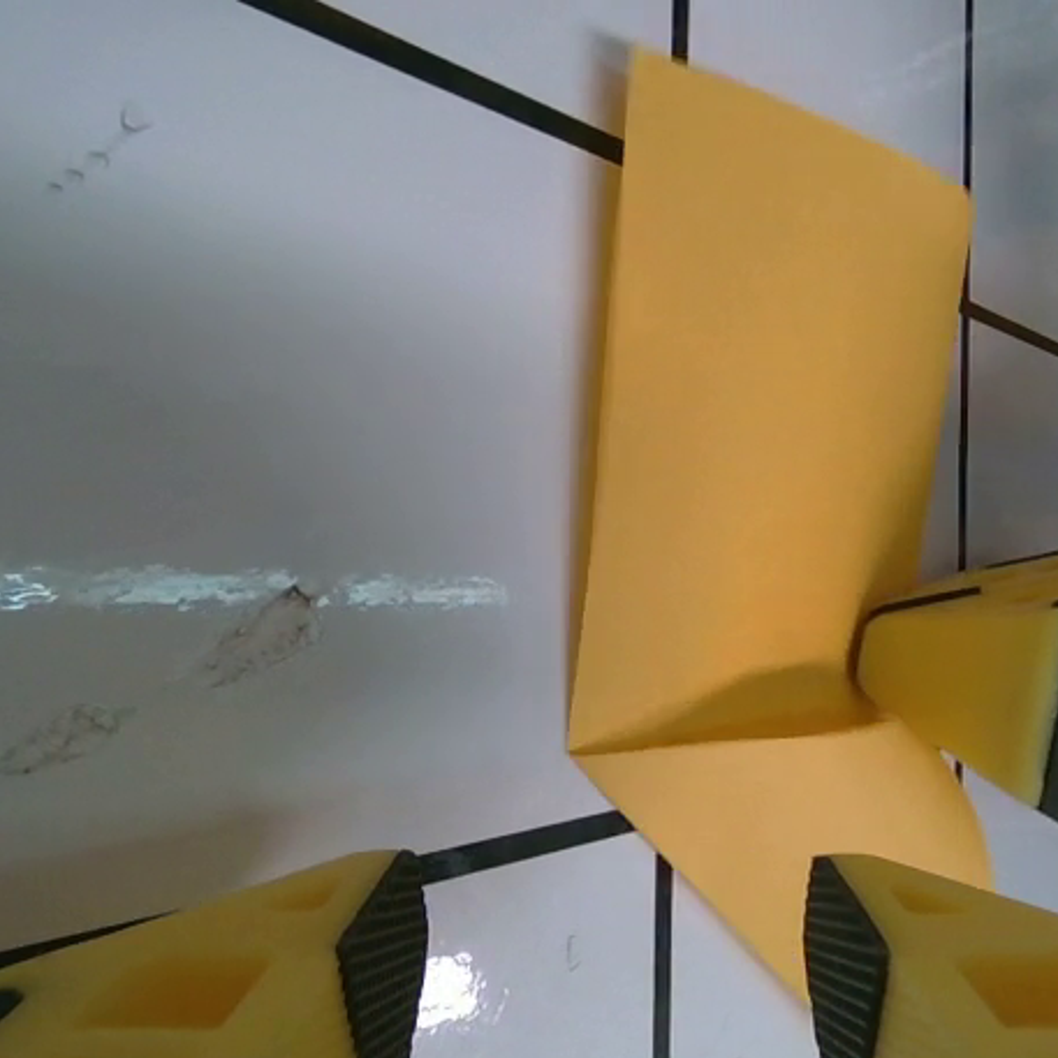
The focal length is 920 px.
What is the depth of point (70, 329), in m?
0.087
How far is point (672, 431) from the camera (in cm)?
14.1
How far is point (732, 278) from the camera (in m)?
0.147
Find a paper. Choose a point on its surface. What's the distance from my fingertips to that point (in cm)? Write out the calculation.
Where the fingertips would meet: at (616, 894), depth ≈ 9.4 cm
Paper: at (788, 255), depth ≈ 15.5 cm
Ahead = object depth − fingertip depth = 15.5 − 9.4 = 6.1 cm
Right of the fingertips ≈ 3.0 cm
Down from the fingertips ≈ -8.6 cm
Total distance = √(ahead² + right² + down²) = √(6.1² + 3.0² + (-8.6)²) = 11.0 cm
